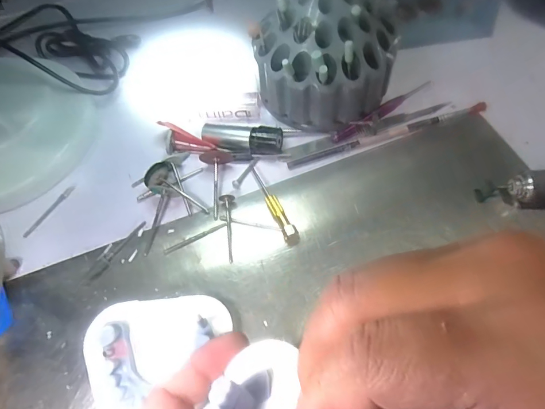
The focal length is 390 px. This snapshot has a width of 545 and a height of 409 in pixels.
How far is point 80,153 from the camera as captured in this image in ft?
0.982

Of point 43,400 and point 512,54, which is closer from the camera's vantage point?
point 43,400

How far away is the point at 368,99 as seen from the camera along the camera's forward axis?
0.281 metres

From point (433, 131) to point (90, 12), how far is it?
332mm

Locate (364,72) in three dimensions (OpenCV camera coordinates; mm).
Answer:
(62, -88, 257)

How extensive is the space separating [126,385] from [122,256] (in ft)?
0.278

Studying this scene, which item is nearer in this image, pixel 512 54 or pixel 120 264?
pixel 120 264

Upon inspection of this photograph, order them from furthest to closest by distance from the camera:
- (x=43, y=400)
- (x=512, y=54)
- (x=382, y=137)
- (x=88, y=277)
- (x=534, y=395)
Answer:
(x=512, y=54) > (x=382, y=137) > (x=88, y=277) > (x=43, y=400) > (x=534, y=395)

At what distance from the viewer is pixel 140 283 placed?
9.54 inches

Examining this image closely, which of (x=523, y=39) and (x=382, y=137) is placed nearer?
(x=382, y=137)

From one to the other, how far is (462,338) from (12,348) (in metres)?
0.247

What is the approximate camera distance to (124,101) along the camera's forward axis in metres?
0.325

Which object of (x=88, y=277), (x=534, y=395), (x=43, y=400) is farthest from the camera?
(x=88, y=277)

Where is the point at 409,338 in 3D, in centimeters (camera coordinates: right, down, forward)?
(3.3, 3.2, 9.2)

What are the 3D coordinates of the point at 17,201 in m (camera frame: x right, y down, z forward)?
(-0.178, -0.002, 0.269)

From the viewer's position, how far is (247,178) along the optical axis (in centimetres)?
27.8

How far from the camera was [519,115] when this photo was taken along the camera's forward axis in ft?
0.966

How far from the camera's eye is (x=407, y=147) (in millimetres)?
278

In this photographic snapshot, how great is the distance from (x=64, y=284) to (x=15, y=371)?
2.10 inches

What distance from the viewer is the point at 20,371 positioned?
0.220 meters

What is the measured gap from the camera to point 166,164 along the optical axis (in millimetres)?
275

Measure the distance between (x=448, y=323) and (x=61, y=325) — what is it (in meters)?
0.225
